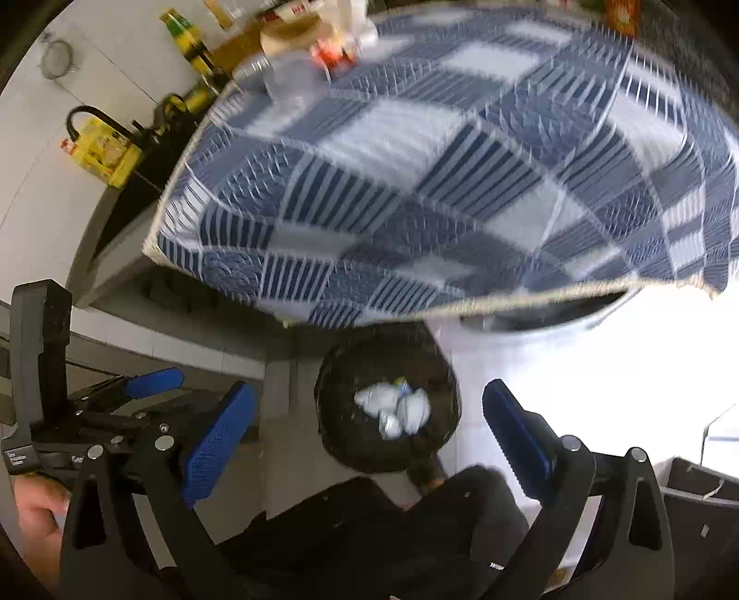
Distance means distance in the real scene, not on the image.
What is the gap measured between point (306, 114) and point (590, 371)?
3.491 feet

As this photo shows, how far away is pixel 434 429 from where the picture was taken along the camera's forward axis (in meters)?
0.46

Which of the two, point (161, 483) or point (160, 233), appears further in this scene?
point (160, 233)

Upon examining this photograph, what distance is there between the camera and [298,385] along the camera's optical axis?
1.08 metres

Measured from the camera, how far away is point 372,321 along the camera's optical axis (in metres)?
0.43

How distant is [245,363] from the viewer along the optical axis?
1.05 metres

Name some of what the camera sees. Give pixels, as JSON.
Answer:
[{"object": "yellow pack", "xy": [103, 149]}]

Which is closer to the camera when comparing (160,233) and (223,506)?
(160,233)

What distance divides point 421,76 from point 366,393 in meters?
0.51

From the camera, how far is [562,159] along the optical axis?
0.14 metres

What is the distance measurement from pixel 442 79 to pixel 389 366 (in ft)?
1.56

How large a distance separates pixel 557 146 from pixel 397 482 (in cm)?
103.2

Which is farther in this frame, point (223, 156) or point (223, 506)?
point (223, 506)

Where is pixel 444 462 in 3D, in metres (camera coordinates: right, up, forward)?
(0.267, -0.534, 0.843)

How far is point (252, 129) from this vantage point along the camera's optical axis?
242mm

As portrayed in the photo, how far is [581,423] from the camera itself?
701mm

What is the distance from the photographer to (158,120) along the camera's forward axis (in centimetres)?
45.0

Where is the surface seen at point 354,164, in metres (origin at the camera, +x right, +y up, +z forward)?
(-0.008, 0.095, 0.173)
